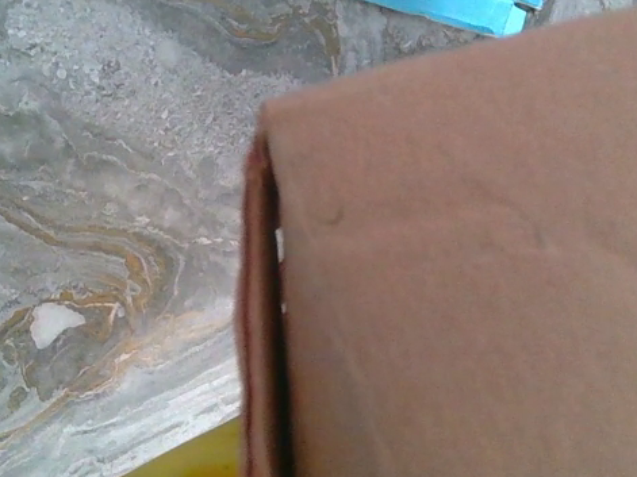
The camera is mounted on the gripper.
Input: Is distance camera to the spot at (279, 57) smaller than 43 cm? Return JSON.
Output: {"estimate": true}
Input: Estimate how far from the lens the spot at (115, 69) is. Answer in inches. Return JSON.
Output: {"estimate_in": 8.6}
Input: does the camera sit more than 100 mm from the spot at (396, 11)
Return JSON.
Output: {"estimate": true}
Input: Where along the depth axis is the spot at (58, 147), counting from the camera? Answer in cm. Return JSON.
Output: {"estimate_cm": 20.9}
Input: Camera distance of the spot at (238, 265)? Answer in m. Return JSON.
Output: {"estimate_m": 0.276}
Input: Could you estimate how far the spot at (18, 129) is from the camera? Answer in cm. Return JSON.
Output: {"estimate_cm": 19.8}
